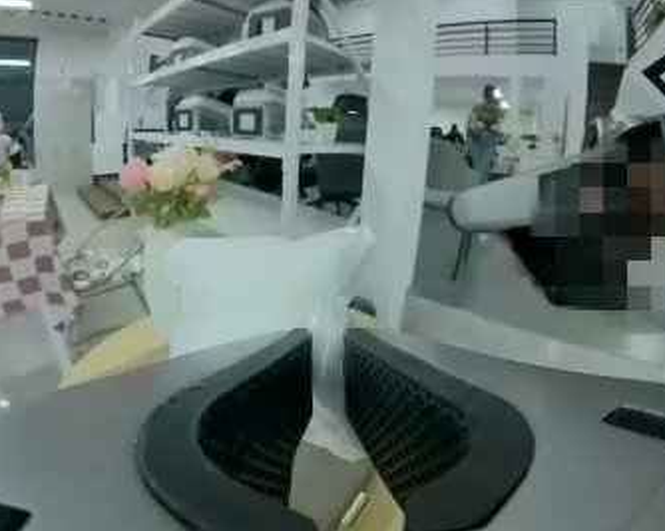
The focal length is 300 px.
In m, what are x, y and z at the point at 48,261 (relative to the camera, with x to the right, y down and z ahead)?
(-0.989, 0.048, 0.840)

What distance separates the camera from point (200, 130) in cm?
156.4

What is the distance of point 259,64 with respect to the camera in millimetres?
1325

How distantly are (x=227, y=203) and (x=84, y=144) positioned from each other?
3.856 meters

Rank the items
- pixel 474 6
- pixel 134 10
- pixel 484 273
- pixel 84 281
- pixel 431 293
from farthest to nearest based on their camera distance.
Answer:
pixel 474 6
pixel 134 10
pixel 484 273
pixel 431 293
pixel 84 281

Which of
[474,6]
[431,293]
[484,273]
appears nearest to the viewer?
[431,293]

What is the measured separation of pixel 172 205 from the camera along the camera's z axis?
0.379 metres

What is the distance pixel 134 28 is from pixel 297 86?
6.775 ft

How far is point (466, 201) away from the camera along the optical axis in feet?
0.556

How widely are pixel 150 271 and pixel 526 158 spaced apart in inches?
136.49

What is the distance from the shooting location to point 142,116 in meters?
4.233

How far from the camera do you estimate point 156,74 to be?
4.864 ft

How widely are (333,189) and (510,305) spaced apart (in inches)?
46.30

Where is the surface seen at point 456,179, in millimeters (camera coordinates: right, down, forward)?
(691, -446, 1545)

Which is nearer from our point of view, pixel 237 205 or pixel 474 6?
pixel 237 205

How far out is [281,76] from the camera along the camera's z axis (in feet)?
5.338

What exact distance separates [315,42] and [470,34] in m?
6.452

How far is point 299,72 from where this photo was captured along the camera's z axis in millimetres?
872

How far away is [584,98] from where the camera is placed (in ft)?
6.257

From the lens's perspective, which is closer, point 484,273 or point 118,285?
point 118,285

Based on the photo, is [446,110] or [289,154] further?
[446,110]

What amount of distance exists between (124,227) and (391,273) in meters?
2.817

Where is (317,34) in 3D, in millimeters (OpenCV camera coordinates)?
(-60, -992, 1052)
